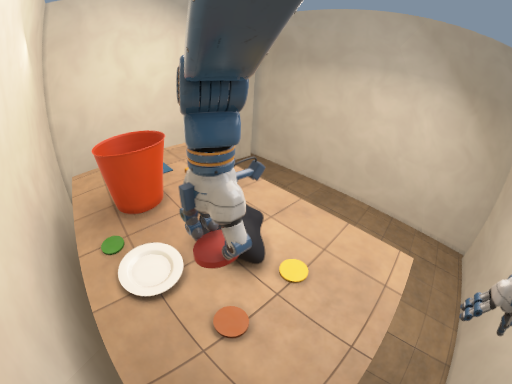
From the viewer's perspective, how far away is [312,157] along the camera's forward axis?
2855 mm

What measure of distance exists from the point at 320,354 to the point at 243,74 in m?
0.570

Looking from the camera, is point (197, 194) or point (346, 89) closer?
point (197, 194)

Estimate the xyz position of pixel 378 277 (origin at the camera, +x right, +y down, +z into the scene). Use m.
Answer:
(0.415, 0.290, 0.601)

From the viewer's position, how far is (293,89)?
8.772ft

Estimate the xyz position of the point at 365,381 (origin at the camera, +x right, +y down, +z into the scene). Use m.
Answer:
(0.641, 1.110, 0.777)

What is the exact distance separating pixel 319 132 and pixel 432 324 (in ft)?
8.153

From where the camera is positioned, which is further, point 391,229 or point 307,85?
point 307,85

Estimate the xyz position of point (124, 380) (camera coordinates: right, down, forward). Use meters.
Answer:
(-0.300, 0.429, 0.282)

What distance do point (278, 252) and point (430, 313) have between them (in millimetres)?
1575

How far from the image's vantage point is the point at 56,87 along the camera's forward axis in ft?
3.972

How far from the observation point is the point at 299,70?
8.174 feet

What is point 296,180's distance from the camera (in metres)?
2.901

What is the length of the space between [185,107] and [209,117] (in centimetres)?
2.8

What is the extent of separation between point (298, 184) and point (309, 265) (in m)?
2.210

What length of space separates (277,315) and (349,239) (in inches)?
17.14

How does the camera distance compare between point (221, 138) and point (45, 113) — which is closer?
point (221, 138)

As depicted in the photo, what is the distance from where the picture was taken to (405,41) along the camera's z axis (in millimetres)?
1430

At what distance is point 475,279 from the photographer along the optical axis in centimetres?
104.5

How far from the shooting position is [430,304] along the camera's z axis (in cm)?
117.1

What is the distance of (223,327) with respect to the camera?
44.5cm

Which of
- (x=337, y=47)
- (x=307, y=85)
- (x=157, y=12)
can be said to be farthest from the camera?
(x=307, y=85)

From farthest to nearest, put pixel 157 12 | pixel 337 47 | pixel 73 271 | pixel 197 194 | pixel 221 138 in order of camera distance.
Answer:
1. pixel 337 47
2. pixel 157 12
3. pixel 73 271
4. pixel 197 194
5. pixel 221 138
